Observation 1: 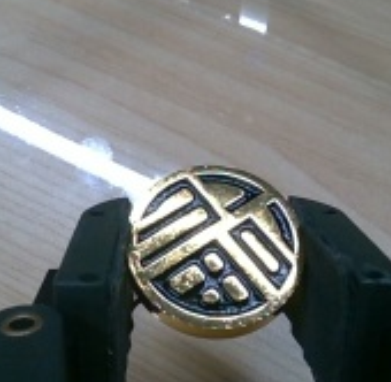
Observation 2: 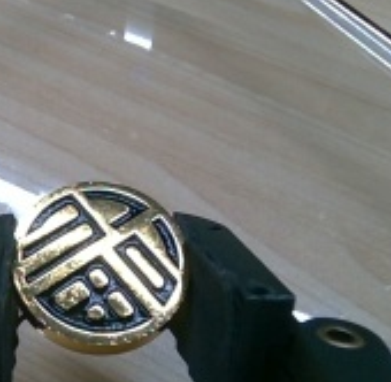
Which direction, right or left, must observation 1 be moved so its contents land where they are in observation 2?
left
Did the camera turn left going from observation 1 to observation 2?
no
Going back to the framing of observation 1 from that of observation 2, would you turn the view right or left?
left
